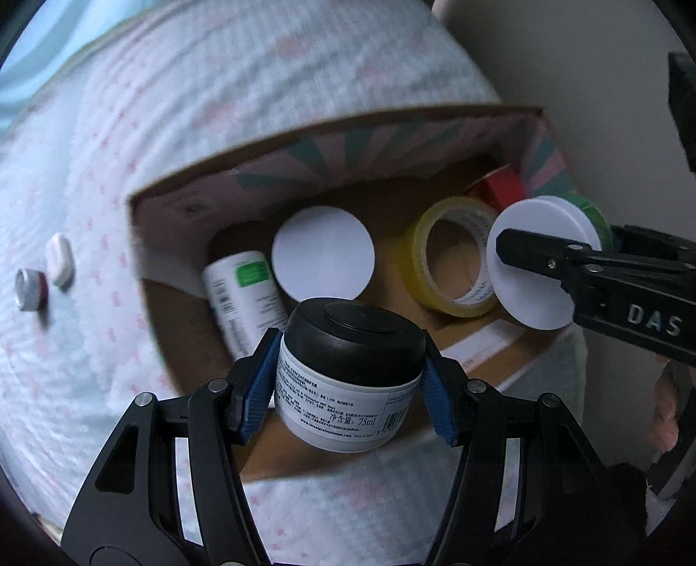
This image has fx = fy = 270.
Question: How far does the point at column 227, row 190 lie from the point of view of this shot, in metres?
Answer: 0.146 metres

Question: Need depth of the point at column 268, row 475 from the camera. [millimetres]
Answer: 99 millimetres

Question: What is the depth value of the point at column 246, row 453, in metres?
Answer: 0.112 metres

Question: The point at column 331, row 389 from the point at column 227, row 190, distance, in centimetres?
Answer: 12.9 centimetres

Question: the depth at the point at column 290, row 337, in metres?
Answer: 0.094 metres

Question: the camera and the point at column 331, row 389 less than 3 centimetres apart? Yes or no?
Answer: no

